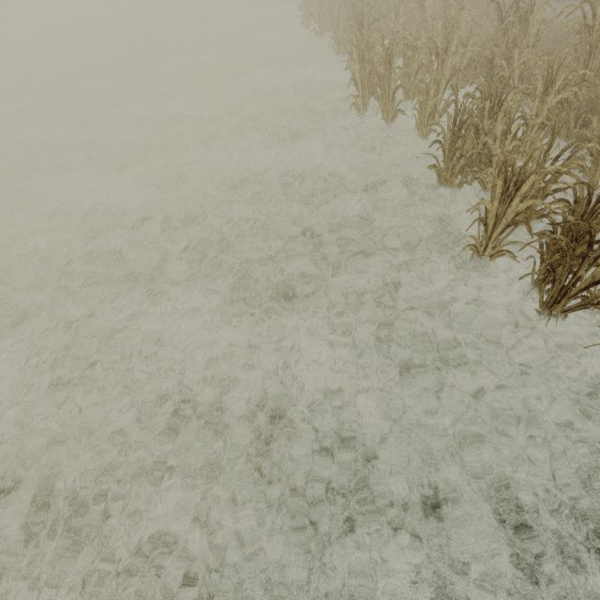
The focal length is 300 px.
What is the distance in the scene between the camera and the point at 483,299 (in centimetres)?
424

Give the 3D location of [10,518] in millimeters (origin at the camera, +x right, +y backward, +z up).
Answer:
(-3785, -3926, -2865)

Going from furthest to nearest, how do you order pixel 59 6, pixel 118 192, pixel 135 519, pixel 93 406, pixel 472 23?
1. pixel 59 6
2. pixel 118 192
3. pixel 472 23
4. pixel 93 406
5. pixel 135 519

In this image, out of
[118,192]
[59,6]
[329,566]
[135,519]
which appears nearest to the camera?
[329,566]

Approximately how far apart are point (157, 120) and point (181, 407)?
1136 cm

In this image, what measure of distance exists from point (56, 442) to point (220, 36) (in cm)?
2071

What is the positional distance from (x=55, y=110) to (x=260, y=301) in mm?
18093

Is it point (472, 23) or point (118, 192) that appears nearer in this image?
point (472, 23)

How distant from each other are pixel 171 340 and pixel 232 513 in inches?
109

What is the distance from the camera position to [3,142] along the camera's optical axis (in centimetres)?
1381

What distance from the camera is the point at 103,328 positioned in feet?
18.3

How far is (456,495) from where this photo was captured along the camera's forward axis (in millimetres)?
3070

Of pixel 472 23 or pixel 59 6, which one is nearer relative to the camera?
pixel 472 23

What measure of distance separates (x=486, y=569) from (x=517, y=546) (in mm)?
361

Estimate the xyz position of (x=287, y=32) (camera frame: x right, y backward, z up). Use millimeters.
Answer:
(-602, -14258, 12721)

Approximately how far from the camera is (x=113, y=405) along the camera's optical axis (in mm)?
4574

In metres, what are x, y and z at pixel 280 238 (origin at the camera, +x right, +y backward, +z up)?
(-0.38, -5.94, 1.22)

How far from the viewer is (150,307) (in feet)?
18.4

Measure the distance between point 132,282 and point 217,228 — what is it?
2080 millimetres

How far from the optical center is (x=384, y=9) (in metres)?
9.59

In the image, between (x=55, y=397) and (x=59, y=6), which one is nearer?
(x=55, y=397)

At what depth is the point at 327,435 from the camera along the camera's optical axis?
367cm

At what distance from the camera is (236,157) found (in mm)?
8273
